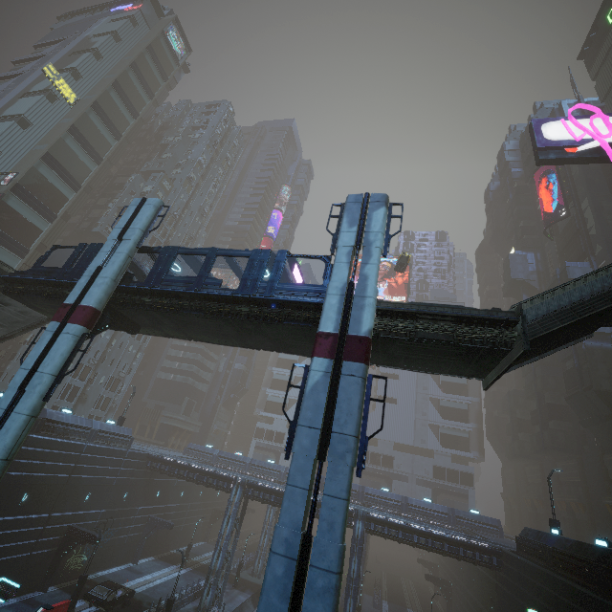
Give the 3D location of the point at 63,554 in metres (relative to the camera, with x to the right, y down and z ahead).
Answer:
(-22.45, 22.99, 28.34)

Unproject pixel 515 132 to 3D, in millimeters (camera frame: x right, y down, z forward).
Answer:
(52646, -43532, 76750)

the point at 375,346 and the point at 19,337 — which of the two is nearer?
the point at 375,346

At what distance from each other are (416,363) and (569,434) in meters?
44.4

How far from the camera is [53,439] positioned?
2733 cm

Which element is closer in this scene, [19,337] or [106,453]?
[106,453]

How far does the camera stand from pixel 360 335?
11.9 metres

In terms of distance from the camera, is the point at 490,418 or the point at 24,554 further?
the point at 490,418

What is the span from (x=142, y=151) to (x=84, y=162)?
29.5 meters

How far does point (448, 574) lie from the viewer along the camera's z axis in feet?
153

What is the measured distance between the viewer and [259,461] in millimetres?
49438

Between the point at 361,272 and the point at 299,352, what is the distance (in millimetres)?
6821

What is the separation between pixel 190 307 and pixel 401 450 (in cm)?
6989

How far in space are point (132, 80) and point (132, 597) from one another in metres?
69.1

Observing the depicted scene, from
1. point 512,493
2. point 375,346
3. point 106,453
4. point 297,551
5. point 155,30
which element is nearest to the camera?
point 297,551

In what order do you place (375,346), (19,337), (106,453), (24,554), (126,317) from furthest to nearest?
1. (19,337)
2. (106,453)
3. (24,554)
4. (126,317)
5. (375,346)

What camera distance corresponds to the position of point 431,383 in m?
73.9

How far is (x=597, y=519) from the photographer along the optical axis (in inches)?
1494

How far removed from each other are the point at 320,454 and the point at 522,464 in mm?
70370

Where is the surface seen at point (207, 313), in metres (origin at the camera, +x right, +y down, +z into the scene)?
(-5.16, 0.38, 16.09)

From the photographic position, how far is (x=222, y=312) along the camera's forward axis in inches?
624

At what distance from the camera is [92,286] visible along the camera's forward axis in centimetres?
1652

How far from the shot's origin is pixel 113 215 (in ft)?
180
